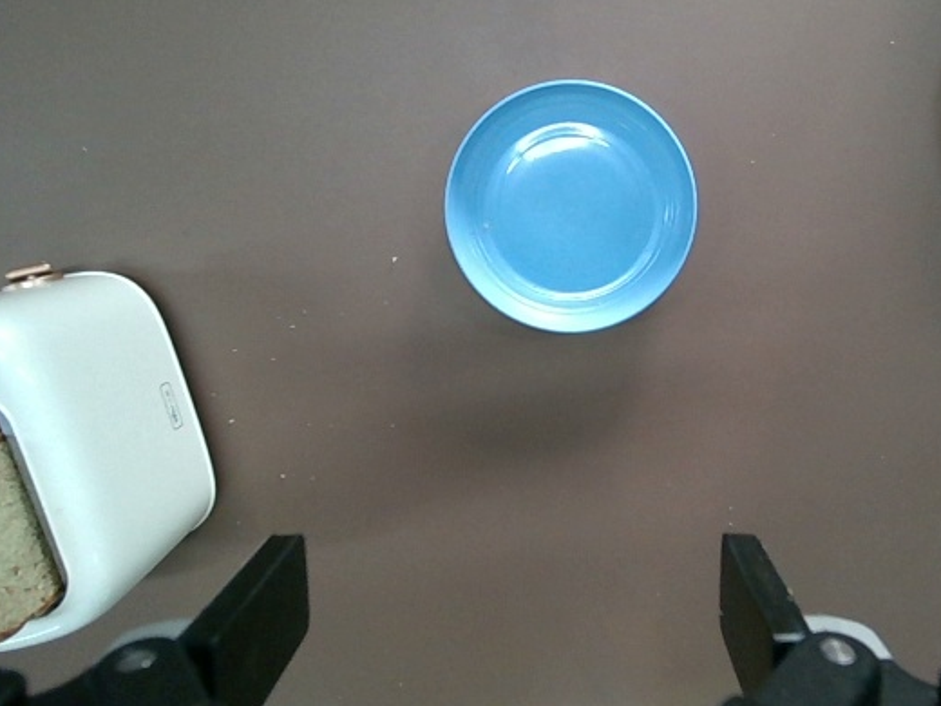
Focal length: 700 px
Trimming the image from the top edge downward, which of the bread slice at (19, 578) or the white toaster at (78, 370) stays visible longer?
The bread slice
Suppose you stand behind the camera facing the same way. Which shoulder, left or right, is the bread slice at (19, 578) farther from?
Right
